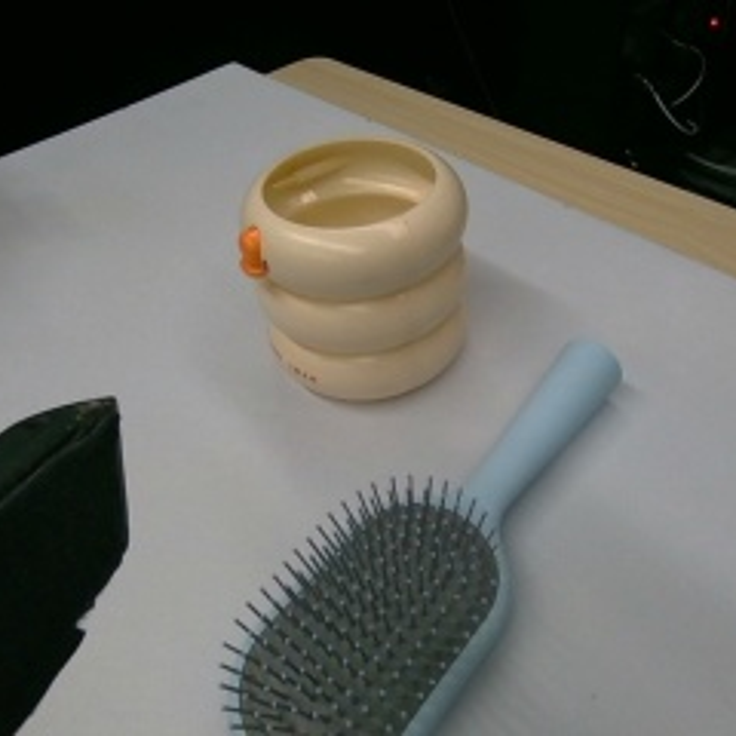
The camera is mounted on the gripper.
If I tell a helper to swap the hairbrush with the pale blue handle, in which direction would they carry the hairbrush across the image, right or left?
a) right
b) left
a

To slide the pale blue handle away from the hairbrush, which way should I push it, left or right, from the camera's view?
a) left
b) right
b

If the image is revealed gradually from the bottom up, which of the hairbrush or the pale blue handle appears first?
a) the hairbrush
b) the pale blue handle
a

